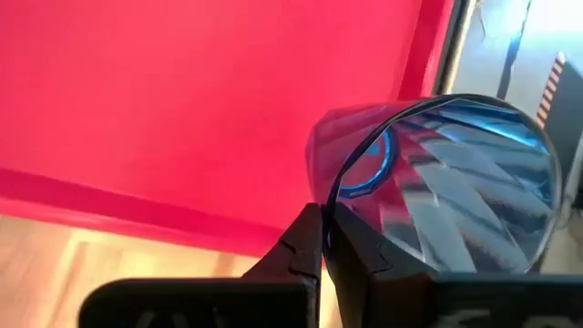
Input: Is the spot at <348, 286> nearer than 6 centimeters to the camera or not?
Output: no
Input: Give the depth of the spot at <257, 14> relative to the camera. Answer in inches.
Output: 9.0
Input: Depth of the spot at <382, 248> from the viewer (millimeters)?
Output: 71
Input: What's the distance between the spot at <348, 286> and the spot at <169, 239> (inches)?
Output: 6.1
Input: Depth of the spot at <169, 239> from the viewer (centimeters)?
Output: 19.3
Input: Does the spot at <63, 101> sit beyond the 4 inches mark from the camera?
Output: yes
